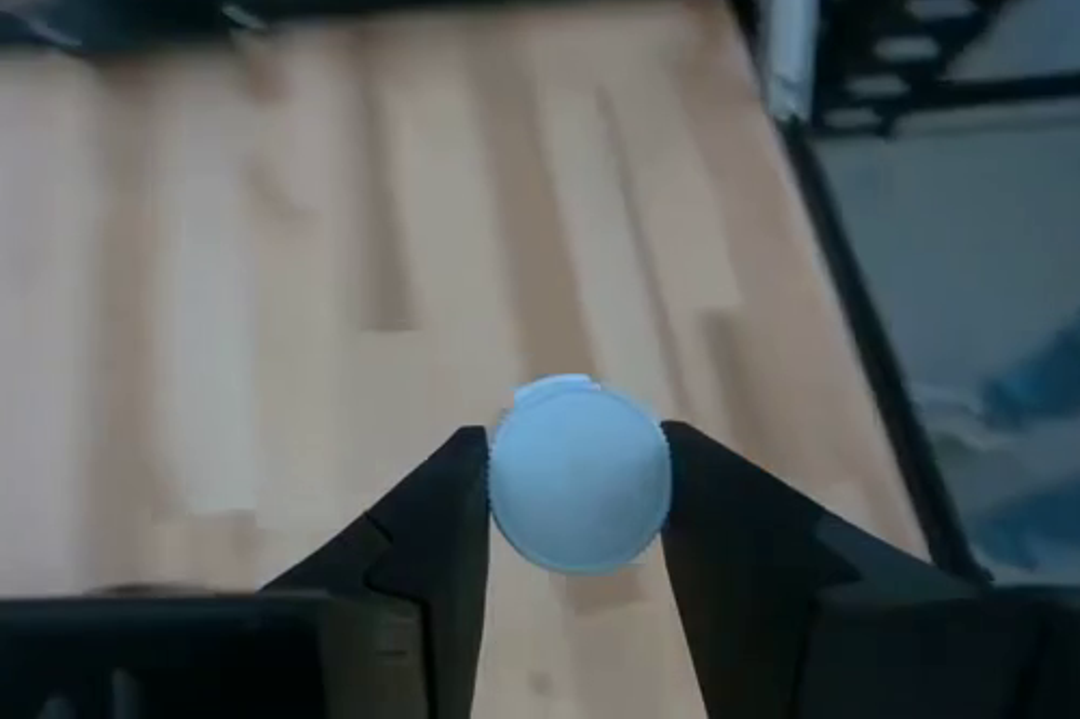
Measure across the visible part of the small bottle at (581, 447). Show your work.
Real size ≈ 2.7 cm
Edges: (581, 374), (581, 573)
Apparent size = 573 − 374 = 199 px
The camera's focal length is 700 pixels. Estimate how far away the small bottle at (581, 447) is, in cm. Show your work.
Depth = focal length × real size / apparent size = 700 × 2.7 / 199 = 9.5 cm
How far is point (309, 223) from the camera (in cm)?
38.9
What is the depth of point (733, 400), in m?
0.362
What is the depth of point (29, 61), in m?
0.423
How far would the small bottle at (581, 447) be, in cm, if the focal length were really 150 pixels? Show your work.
Depth = focal length × real size / apparent size = 150 × 2.7 / 199 = 2.0 cm
